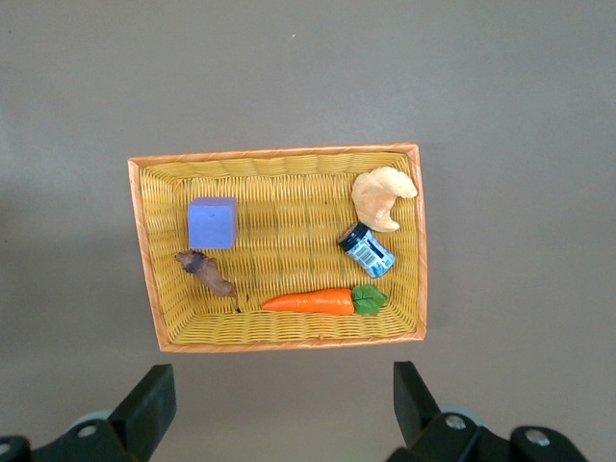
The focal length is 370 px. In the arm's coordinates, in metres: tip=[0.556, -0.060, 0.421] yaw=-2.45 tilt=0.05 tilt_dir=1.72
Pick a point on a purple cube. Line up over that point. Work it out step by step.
Purple cube: at (213, 216)
Going straight down, the gripper lands at: (307, 228)
Gap right in the image ≈ -0.126 m
Gap up in the image ≈ 0.028 m
Image right, in the arm's axes = (cos(yaw), sin(yaw)) = (cos(-2.45), sin(-2.45)) = (-0.770, -0.638)
Image up, in the arm's axes = (-sin(yaw), cos(yaw)) = (0.638, -0.770)
Move = gap right × image right + gap up × image up = -0.126 × (-0.770, -0.638) + 0.028 × (0.638, -0.770) = (0.115, 0.059) m
New position = tip + move = (0.556, -0.060) + (0.115, 0.059) = (0.671, -0.001) m
Distance to move = √(0.115² + 0.059²) = 0.129 m
Lined up already (within 0.02 m)? 0.129 ≥ 0.02, so no
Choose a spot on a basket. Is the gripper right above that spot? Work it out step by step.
Basket: at (295, 207)
Going straight down, the gripper lands at: (307, 228)
Gap right in the image ≈ -0.017 m
Gap up in the image ≈ 0.032 m
Image right, in the arm's axes = (cos(yaw), sin(yaw)) = (cos(-2.45), sin(-2.45)) = (-0.770, -0.638)
Image up, in the arm's axes = (-sin(yaw), cos(yaw)) = (0.638, -0.770)
Move = gap right × image right + gap up × image up = -0.017 × (-0.770, -0.638) + 0.032 × (0.638, -0.770) = (0.034, -0.014) m
New position = tip + move = (0.556, -0.060) + (0.034, -0.014) = (0.590, -0.074) m
Distance to move = √(0.034² + (-0.014)²) = 0.037 m
Lined up (within 0.02 m)? 0.037 ≥ 0.02, so no
